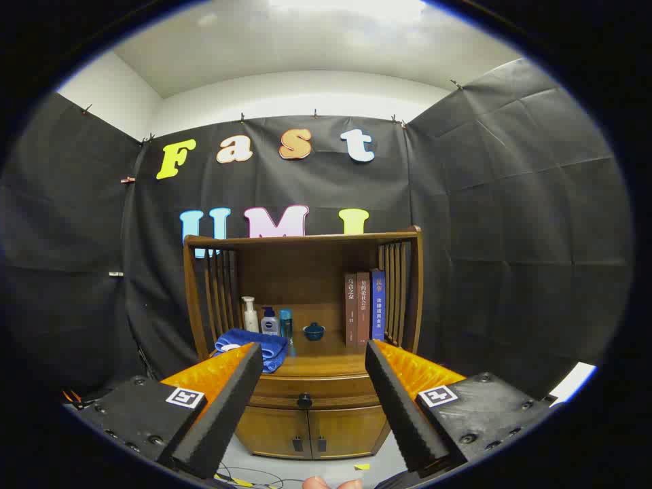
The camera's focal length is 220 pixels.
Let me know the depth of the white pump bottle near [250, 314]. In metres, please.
It's 0.656 metres away.
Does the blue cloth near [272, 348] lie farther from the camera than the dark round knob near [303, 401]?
yes
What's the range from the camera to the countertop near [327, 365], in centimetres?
Roughly 50.9 centimetres from the viewpoint.
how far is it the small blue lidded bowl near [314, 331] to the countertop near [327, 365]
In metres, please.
Somewhere around 0.178 metres.
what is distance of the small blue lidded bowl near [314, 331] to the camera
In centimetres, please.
67.6 centimetres, roughly.
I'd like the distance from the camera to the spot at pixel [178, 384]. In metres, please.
Looks like 0.068 metres.
